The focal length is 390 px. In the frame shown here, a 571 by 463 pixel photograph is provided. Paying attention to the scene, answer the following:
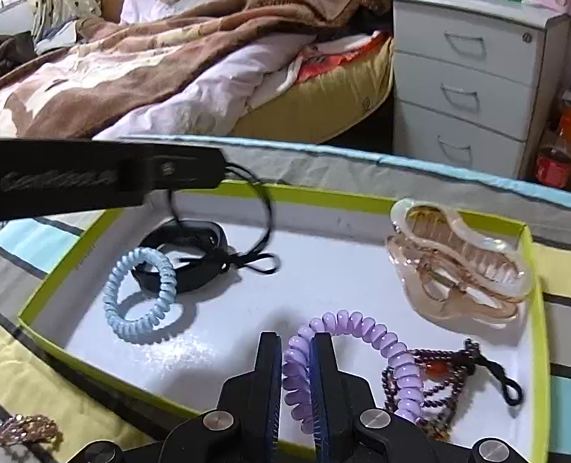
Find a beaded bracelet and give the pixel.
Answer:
[444, 384]

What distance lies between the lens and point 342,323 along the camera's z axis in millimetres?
135

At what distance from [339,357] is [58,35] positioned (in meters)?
2.674

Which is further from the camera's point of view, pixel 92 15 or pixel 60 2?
pixel 92 15

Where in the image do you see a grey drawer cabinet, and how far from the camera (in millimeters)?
(474,79), 777 millimeters

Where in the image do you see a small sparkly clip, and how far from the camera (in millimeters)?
[25, 432], 161 millimeters

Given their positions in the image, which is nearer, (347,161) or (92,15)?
(347,161)

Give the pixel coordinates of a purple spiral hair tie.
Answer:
[356, 322]

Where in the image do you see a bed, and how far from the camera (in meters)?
[168,79], 0.780 meters

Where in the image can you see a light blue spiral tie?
(141, 295)

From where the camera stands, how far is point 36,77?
104.6 cm

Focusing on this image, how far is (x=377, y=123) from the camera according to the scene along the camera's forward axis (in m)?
1.089

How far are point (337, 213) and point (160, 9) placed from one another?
5.720 feet

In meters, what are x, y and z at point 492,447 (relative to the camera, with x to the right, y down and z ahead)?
(0.041, 0.043, 0.059)

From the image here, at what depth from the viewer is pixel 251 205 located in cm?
26.6

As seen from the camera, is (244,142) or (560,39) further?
(560,39)

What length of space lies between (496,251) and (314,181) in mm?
162

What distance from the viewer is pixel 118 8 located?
76.58 inches

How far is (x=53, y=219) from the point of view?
0.320 metres

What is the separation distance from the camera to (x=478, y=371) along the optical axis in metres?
0.169

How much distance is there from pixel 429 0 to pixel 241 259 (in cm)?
82.4

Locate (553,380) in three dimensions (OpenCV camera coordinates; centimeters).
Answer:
(14.2, 7.7, 15.5)

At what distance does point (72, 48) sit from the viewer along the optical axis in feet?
4.931
